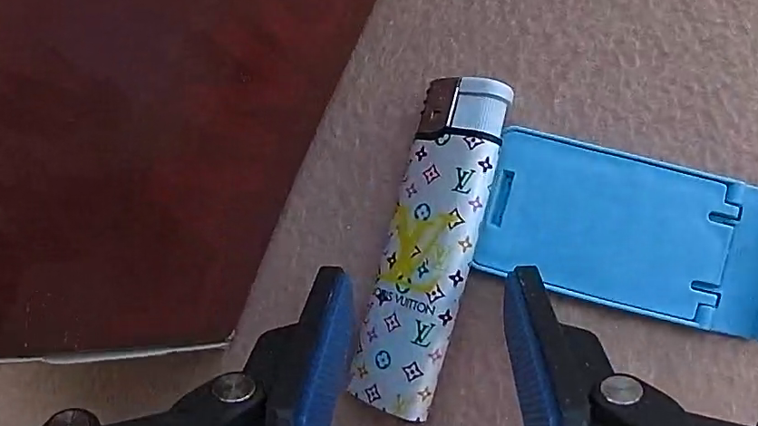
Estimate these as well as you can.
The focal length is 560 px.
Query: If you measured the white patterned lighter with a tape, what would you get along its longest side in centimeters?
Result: Around 8.1cm long.
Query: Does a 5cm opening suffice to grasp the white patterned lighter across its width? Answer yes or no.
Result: yes
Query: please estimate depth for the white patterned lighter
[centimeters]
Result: 12.7cm or so.
